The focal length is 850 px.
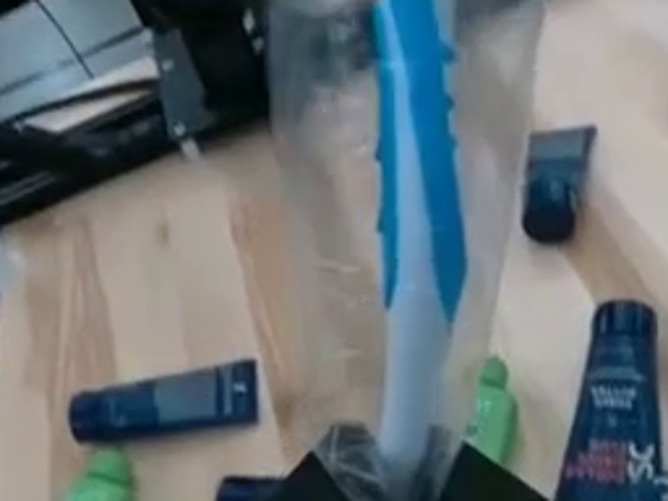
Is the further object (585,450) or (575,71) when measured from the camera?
(575,71)

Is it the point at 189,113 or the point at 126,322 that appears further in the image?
the point at 189,113

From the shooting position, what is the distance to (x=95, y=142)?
66.6 cm

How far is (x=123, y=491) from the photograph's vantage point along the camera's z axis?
0.420 metres

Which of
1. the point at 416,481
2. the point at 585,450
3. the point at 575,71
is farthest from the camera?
the point at 575,71

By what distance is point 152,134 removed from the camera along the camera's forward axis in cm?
66.2

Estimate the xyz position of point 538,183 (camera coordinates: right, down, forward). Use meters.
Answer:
(0.114, -0.036, 0.481)

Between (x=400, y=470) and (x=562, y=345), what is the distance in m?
0.344

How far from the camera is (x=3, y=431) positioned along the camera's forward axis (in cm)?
50.6

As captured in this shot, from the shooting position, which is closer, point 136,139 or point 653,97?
point 653,97

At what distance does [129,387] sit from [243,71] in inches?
11.14

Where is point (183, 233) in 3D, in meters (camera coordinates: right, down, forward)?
(-0.105, -0.011, 0.593)

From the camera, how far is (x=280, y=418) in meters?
0.445

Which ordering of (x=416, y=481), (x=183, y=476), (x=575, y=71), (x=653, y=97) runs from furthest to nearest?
(x=575, y=71) > (x=653, y=97) > (x=183, y=476) > (x=416, y=481)

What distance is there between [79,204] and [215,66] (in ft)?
0.496

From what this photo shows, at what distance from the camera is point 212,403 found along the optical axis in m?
0.453

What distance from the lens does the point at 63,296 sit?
585 millimetres

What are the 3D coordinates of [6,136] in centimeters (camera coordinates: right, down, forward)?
(-24.5, -8.4, 63.5)

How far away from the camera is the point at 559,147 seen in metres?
0.513

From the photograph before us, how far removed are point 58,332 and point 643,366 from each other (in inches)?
14.47

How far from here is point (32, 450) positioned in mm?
486

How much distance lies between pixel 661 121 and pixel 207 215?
300 millimetres

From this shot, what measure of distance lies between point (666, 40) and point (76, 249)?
433mm
